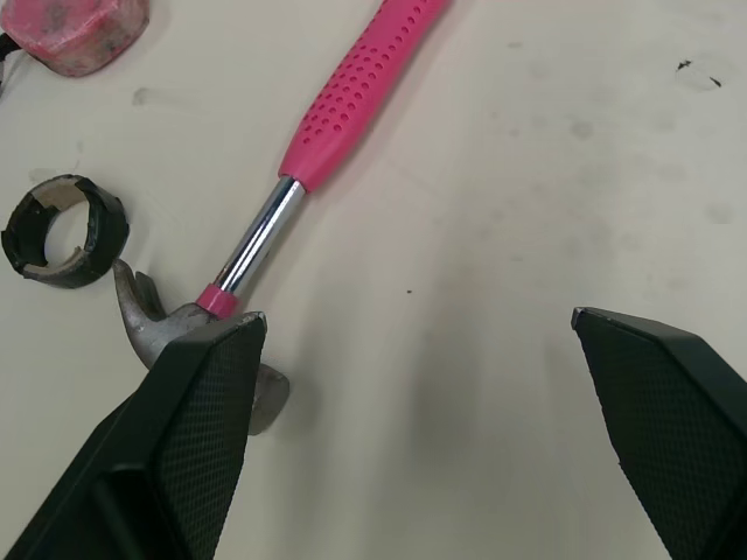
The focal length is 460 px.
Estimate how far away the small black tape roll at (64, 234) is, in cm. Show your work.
True span: about 3.9 cm
Opposite edges: (35, 279), (96, 187)
Span in pixels = sqrt((96 - 35)^2 + (279 - 187)^2) = 110 px
Distance from the camera = focal length * true span / span in pixels = 460 * 3.9 / 110 = 16.3 cm
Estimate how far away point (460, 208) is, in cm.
15.7
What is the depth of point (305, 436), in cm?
14.0
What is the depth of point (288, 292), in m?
0.157
